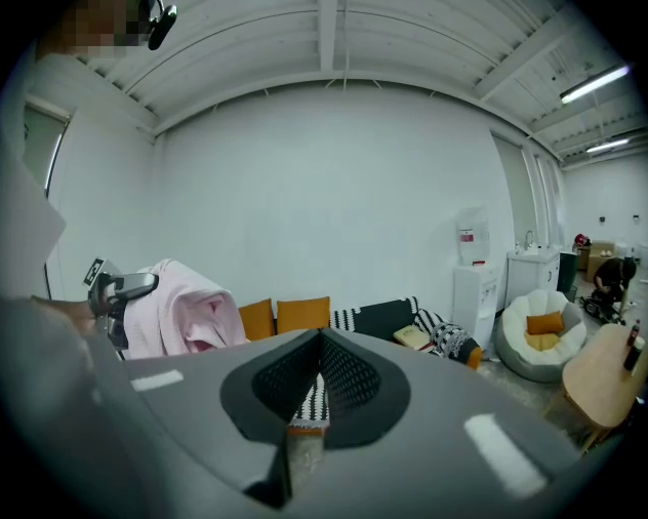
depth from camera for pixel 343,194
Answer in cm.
Depth: 116.3 cm.
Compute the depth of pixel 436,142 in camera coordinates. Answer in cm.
Looks like 110.6 cm.
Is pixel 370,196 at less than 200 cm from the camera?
yes
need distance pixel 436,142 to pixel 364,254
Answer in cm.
Somewhere around 137.5 cm.
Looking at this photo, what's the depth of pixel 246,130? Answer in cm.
Its depth is about 108.9 cm.
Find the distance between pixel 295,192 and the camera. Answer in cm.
115.6 cm from the camera.
